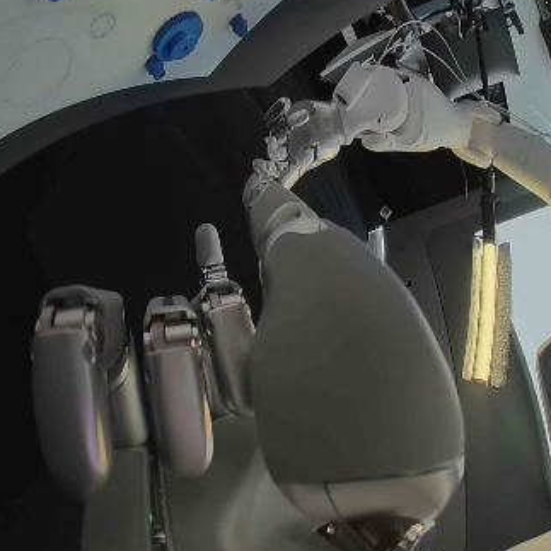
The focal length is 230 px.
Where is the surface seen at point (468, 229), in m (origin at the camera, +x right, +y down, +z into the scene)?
(1.964, -0.375, 1.855)

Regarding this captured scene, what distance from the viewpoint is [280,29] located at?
359mm

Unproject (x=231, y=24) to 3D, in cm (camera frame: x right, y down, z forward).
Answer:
(-6.1, -27.8, 24.4)

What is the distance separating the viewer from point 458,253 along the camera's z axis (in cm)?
181.2

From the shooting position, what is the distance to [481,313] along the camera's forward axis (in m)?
0.508

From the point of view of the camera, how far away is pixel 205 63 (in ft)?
1.029

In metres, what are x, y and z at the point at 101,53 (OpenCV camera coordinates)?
(-0.167, -0.170, 0.143)

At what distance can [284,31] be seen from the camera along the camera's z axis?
37.3 cm

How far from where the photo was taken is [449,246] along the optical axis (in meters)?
1.925

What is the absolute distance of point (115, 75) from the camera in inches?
7.34

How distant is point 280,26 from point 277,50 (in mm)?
117

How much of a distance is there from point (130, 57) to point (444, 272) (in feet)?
7.831

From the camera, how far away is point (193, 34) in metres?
0.201

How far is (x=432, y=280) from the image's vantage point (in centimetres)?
186.8
